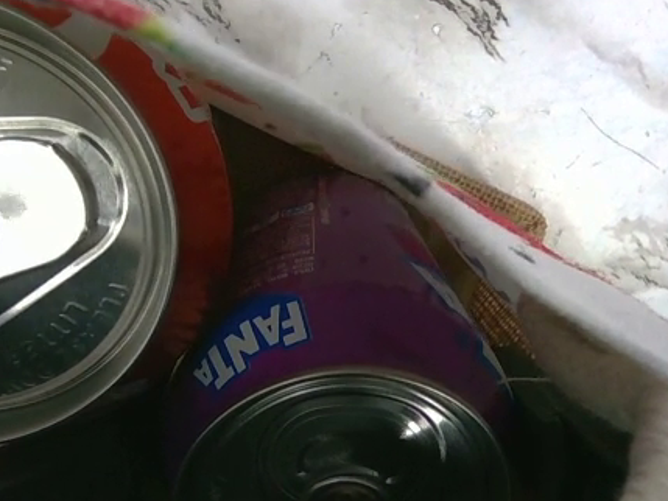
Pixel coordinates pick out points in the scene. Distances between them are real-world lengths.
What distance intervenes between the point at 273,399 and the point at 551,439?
4.1 centimetres

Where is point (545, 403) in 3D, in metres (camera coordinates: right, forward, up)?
(0.034, 0.095, -0.025)

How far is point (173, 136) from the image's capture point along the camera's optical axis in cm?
9.9

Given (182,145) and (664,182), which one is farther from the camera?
(664,182)

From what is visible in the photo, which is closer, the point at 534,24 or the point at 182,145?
the point at 182,145

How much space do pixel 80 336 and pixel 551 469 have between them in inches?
2.72

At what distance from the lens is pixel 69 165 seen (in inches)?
3.51

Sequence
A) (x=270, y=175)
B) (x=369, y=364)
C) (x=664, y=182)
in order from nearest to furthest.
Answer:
1. (x=369, y=364)
2. (x=270, y=175)
3. (x=664, y=182)

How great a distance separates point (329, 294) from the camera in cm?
9.9

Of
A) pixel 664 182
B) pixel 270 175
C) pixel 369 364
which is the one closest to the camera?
pixel 369 364

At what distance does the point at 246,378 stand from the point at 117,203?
0.104 feet

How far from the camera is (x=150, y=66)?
9.8 cm

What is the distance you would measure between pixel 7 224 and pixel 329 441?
54 mm

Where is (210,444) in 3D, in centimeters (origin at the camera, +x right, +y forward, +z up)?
(-1.7, 8.7, -2.8)

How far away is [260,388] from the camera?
3.37 inches

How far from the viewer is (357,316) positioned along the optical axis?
0.095 m

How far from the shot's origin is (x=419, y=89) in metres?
0.186

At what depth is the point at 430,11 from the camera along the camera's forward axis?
0.586 ft

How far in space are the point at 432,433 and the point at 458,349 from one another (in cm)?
1.4

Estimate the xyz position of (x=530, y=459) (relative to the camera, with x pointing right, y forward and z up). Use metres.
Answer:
(0.026, 0.078, -0.028)

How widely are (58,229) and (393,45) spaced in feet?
0.401

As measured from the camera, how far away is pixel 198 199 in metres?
0.103
